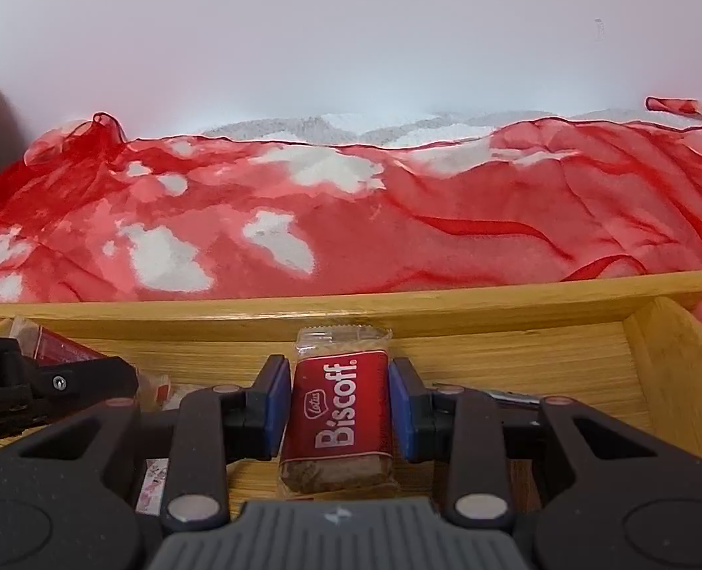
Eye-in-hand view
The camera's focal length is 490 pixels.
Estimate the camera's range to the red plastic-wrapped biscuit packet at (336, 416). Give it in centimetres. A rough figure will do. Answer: Roughly 13cm.
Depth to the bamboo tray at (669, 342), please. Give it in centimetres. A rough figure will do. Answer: Around 16cm.
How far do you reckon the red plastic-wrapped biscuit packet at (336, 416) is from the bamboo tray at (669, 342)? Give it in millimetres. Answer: My estimate is 132mm.
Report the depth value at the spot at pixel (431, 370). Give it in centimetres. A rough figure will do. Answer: The spot at pixel (431, 370) sits about 19cm away.
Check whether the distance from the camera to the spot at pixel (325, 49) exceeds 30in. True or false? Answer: false
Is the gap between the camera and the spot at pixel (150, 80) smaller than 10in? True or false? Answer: false
